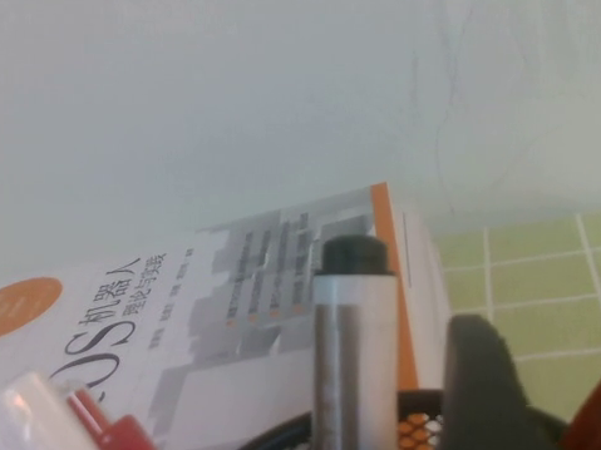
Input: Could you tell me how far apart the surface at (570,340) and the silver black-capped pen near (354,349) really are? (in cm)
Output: Close to 21.5 centimeters.
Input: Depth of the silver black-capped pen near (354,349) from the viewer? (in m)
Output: 0.147 meters or so.
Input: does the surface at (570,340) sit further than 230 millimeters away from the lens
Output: Yes
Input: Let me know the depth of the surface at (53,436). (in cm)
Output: Depth: 11.5 centimeters.
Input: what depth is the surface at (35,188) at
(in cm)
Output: Depth: 48.8 centimeters.
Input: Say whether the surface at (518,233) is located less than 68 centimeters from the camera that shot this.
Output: Yes
